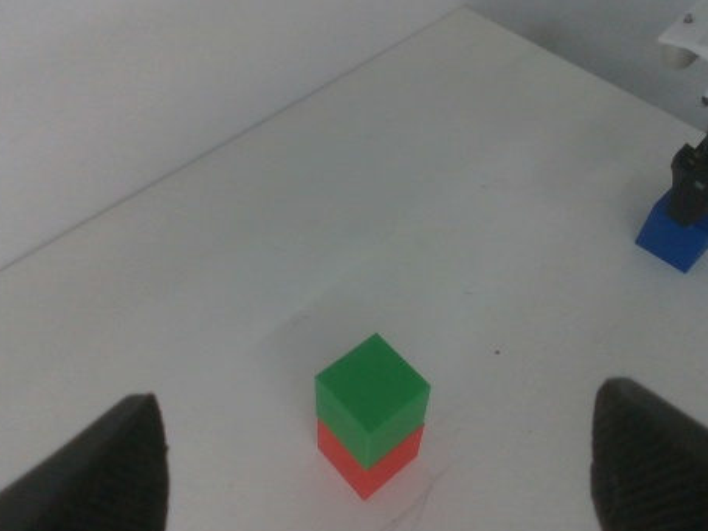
From the blue cube at (674, 234), how far is point (553, 232)?
a: 11 centimeters
b: 1 centimeter
c: 5 centimeters
d: 2 centimeters
Answer: a: 11 centimeters
Please report the distance between the lens and the red cube at (354, 466).
a: 47 centimeters
b: 98 centimeters
c: 22 centimeters
d: 206 centimeters
Answer: a: 47 centimeters
What distance separates the blue cube at (674, 234) from the camera?
a: 28 centimeters
b: 60 centimeters
Answer: b: 60 centimeters
Is point (626, 157) at a shallower depth than point (307, 502)?
a: Yes
b: No
Answer: b: No
Find the distance between point (553, 232) and the camera.
a: 67 centimeters
b: 113 centimeters
c: 39 centimeters
Answer: a: 67 centimeters
Does point (234, 171) sit beyond the 100 centimeters mark from the camera?
a: No
b: Yes
Answer: a: No
